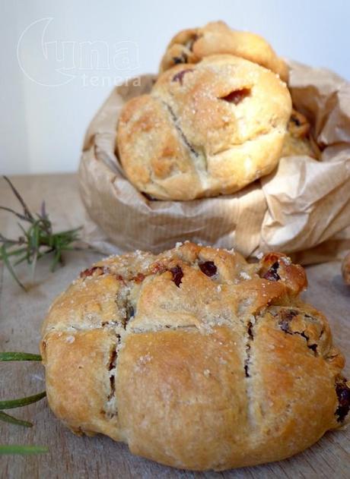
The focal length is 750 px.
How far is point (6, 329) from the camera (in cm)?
32.8
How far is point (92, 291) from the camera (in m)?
0.291
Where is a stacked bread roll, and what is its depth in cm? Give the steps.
Location: (210, 118)
Edges: (129, 180), (283, 61)
Size in the image = √((283 - 129)² + (180 - 61)²) = 195 px
Physical size ≈ 9.0 cm
Depth = focal length · physical size / size in the image = 750 · 9.0 / 195 = 34.6 cm
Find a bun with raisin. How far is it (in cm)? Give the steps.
Location: (194, 359)
Edges: (43, 336), (347, 384)
Size in the image = √((347 - 43)² + (384 - 336)²) = 308 px
Physical size ≈ 10.9 cm
Depth = focal length · physical size / size in the image = 750 · 10.9 / 308 = 26.5 cm
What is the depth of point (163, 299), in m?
0.278
